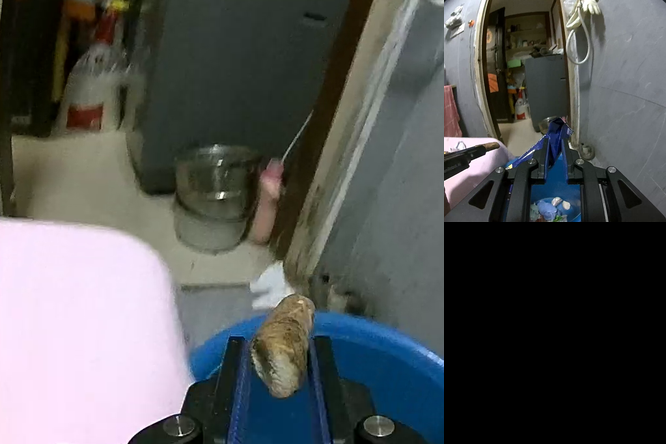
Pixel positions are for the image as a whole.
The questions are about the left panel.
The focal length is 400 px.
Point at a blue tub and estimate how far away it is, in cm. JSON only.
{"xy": [409, 367], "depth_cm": 32.5}
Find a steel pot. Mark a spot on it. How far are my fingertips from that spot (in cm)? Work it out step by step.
Where the fingertips would meet: pixel (273, 350), depth ≈ 13.1 cm
Steel pot: pixel (217, 180), depth ≈ 92.5 cm
Ahead = object depth - fingertip depth = 92.5 - 13.1 = 79.4 cm
Right of the fingertips ≈ -13.3 cm
Down from the fingertips ≈ -19.2 cm
Straight-line distance = sqrt(ahead^2 + right^2 + down^2) = sqrt(79.4^2 + (-13.3)^2 + (-19.2)^2) = 82.8 cm
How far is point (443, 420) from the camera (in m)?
0.297
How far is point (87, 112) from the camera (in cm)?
135.1
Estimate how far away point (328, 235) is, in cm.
94.0
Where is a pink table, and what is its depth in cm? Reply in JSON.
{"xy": [44, 329], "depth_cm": 16.5}
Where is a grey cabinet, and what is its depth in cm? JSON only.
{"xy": [245, 37], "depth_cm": 92.8}
